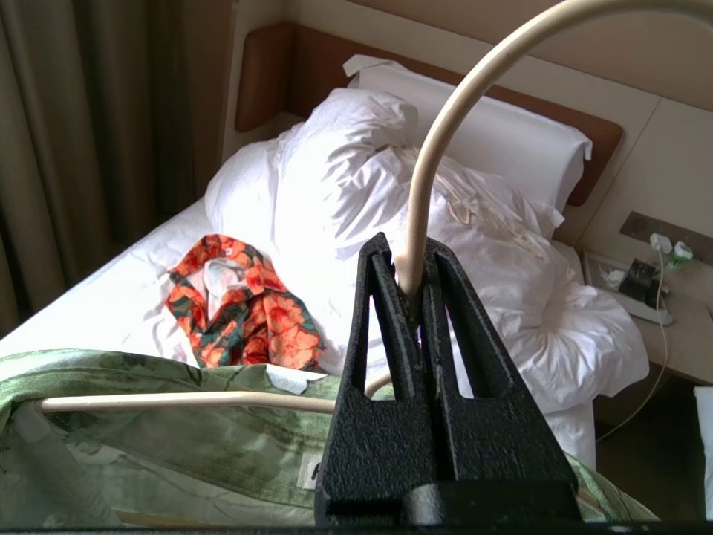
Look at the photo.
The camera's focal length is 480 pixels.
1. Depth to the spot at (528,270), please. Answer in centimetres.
105.1 cm
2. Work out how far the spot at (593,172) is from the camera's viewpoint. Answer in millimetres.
1462 mm
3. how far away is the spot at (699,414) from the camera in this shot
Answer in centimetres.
132.0 cm
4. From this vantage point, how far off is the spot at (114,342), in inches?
38.6 in
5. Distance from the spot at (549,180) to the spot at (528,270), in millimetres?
411 mm
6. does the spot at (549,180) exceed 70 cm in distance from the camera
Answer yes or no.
yes
